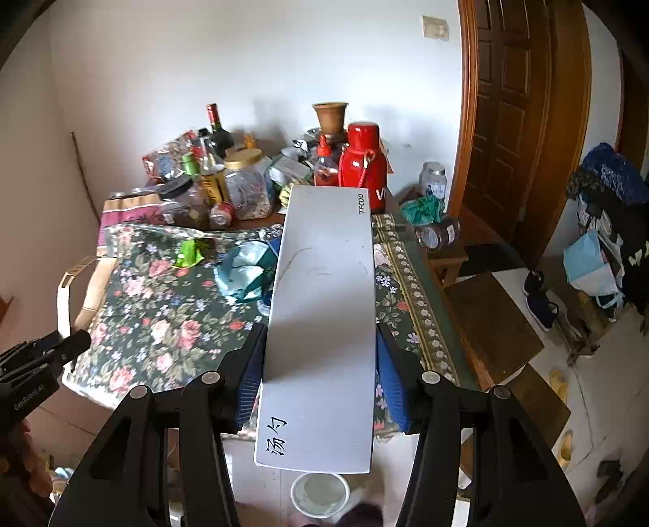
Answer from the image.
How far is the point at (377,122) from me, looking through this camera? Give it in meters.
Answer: 0.697 m
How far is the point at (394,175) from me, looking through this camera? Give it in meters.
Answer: 0.835 m
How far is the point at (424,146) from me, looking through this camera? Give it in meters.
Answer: 0.747 m
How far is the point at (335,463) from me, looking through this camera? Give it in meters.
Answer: 0.082 m
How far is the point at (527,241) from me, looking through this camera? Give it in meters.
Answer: 1.209 m
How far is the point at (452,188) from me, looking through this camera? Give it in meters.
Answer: 0.851 m
